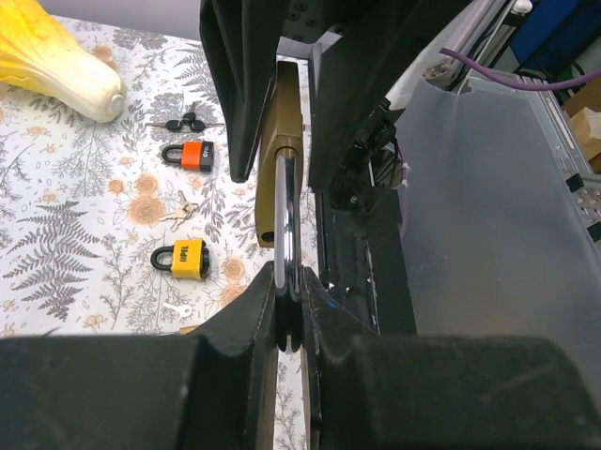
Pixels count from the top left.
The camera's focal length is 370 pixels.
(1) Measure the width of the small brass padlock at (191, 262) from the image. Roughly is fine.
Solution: 46 mm
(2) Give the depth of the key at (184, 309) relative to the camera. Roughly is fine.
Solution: 438 mm
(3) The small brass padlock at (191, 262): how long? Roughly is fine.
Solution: 71 mm
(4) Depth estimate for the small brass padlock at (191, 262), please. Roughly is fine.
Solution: 437 mm
